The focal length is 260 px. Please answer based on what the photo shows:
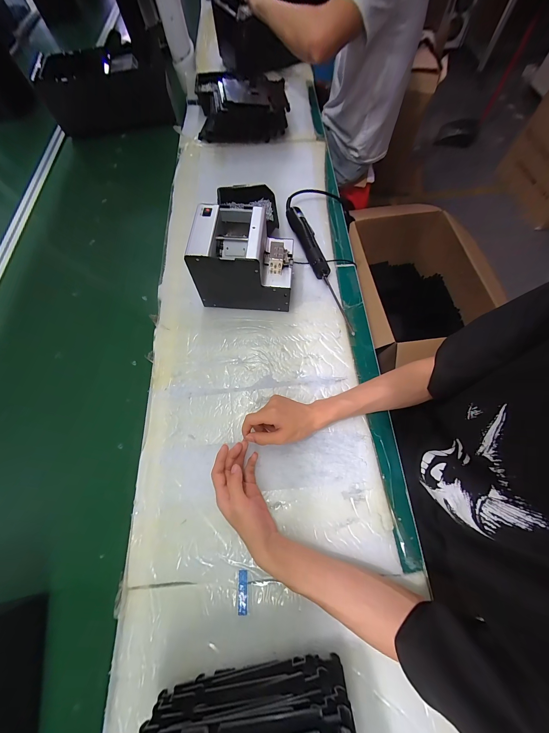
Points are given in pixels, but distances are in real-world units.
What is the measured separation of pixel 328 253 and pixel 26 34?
2.081m

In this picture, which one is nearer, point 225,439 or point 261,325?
point 225,439

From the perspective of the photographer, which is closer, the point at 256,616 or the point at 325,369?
the point at 256,616

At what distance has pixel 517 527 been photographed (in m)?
0.219

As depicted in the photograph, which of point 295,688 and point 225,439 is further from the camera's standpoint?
point 225,439

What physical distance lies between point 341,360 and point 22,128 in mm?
1579

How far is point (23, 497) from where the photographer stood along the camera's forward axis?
509 millimetres

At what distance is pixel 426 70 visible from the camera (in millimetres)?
1209

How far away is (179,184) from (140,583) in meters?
0.835

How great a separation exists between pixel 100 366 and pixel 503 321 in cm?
80.4

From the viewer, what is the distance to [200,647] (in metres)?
0.334

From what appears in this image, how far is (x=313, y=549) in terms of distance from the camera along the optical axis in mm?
362

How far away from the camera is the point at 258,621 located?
0.344 meters

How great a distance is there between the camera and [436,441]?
396 millimetres

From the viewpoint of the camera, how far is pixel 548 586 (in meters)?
0.189

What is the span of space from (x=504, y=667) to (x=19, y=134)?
189.4cm

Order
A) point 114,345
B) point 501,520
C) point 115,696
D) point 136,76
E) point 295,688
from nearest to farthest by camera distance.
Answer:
point 501,520
point 295,688
point 115,696
point 114,345
point 136,76

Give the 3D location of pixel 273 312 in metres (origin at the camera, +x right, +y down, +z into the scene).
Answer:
(-0.002, -0.114, 0.537)

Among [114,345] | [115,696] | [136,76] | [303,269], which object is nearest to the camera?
[115,696]

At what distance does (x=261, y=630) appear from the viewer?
341 mm

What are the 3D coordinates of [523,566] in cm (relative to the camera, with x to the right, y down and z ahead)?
(20.1, 16.1, 20.6)

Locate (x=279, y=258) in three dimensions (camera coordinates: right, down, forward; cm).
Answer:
(0.9, -20.0, 47.3)

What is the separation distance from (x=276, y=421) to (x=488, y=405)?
0.263 m
